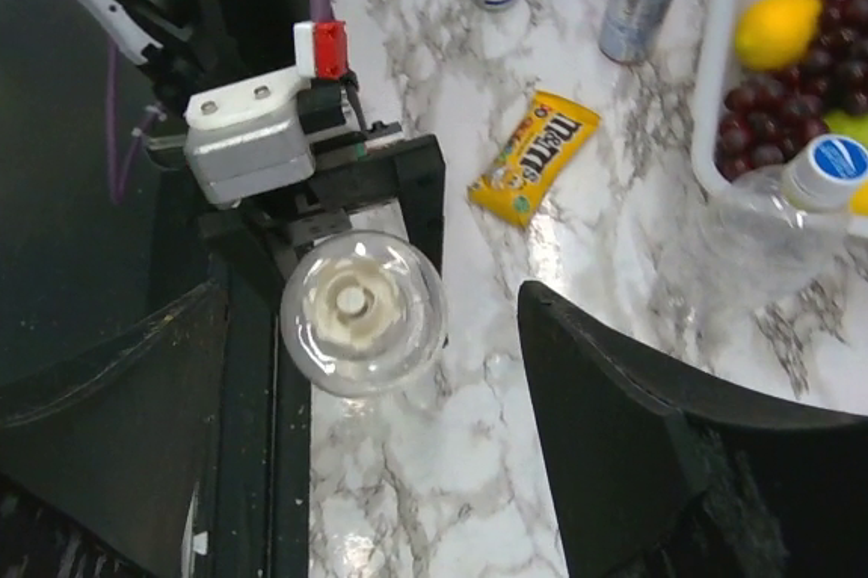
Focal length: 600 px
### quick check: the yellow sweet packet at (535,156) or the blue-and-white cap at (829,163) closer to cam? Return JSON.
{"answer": "blue-and-white cap"}

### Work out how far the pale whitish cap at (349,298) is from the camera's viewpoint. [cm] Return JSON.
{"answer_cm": 19}

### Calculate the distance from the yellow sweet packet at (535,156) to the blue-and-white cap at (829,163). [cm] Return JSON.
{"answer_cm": 25}

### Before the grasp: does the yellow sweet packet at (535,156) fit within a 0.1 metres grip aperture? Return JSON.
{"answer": true}

